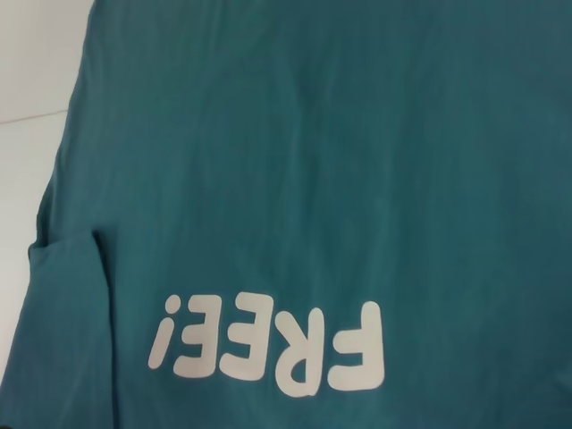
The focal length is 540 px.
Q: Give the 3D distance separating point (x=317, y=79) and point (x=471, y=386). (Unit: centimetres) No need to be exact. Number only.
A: 23
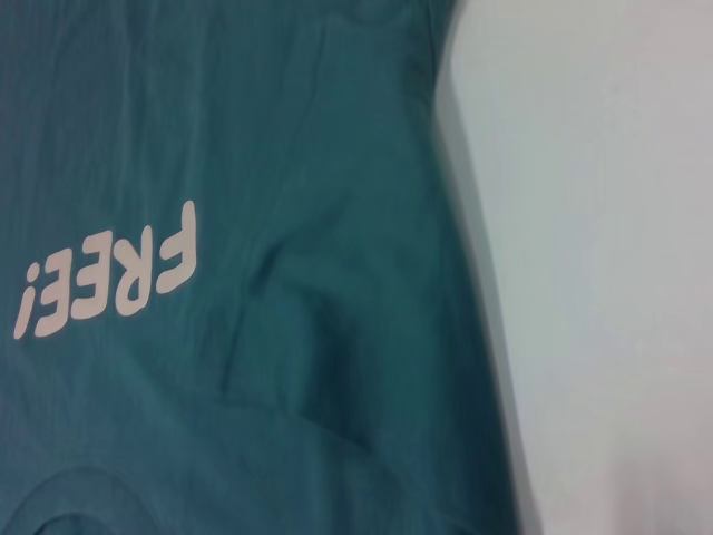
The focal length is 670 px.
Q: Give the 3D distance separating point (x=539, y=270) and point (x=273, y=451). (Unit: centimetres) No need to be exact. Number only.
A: 14
